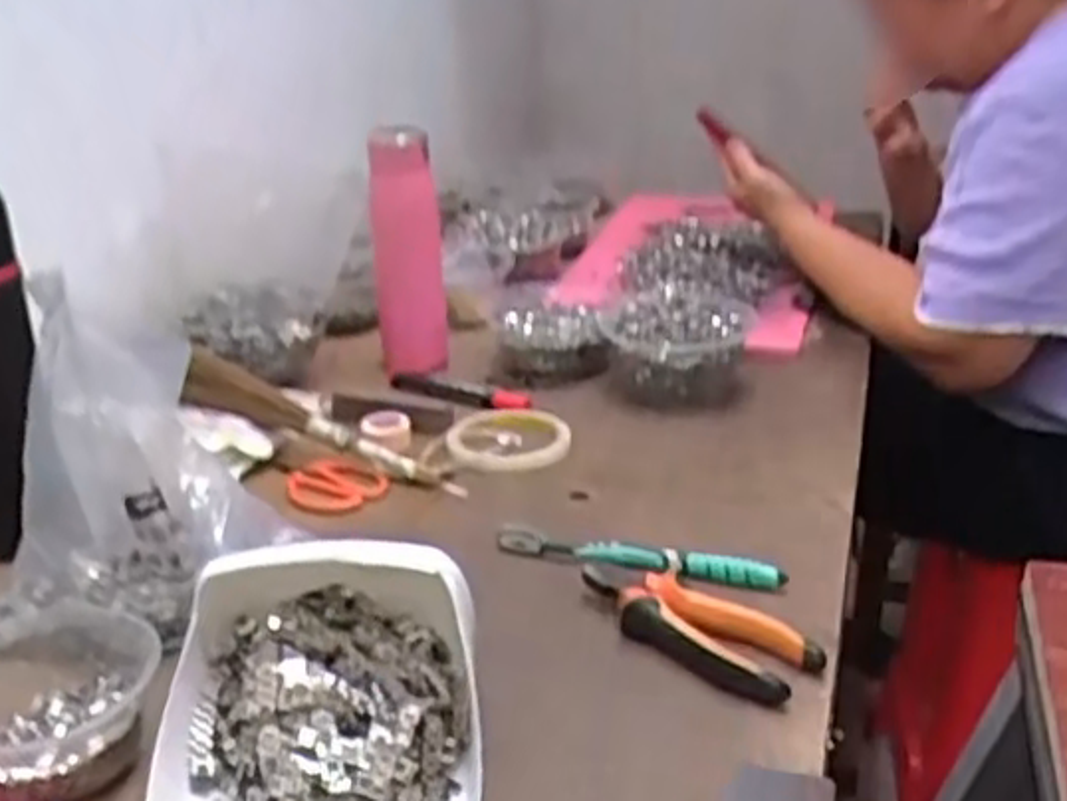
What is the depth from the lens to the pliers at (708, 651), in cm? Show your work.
Opposite edges: (581, 572), (821, 675)
Physical size parallel to the image plane ≈ 15.0 cm
Size in pixels = √((821 − 581)² + (675 − 572)²) = 261 px
Focal length ≈ 1190 px
Depth = focal length × physical size ÷ size in pixels = 1190 × 15.0 ÷ 261 = 68.4 cm
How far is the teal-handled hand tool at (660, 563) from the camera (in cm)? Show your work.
Opposite edges: (496, 536), (787, 579)
Physical size parallel to the image plane ≈ 18.9 cm
Size in pixels = √((787 − 496)² + (579 − 536)²) = 294 px
Depth = focal length × physical size ÷ size in pixels = 1190 × 18.9 ÷ 294 = 76.5 cm
